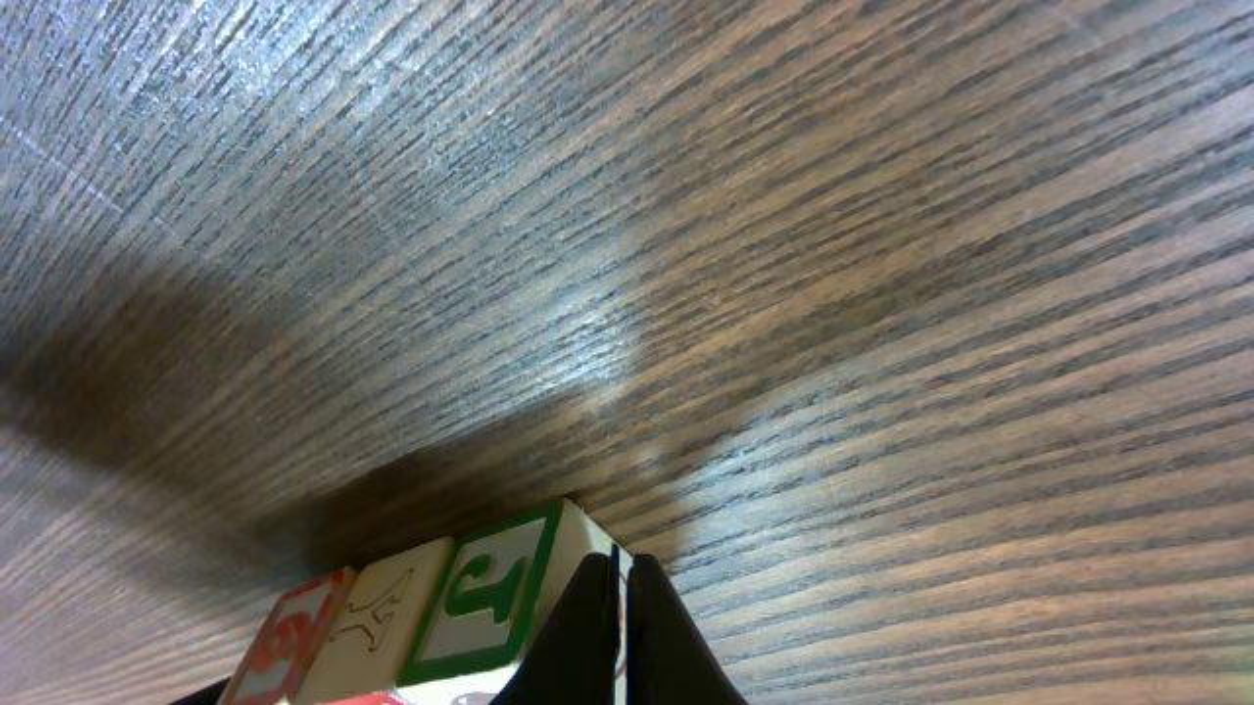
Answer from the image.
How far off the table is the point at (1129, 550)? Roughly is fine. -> 0 millimetres
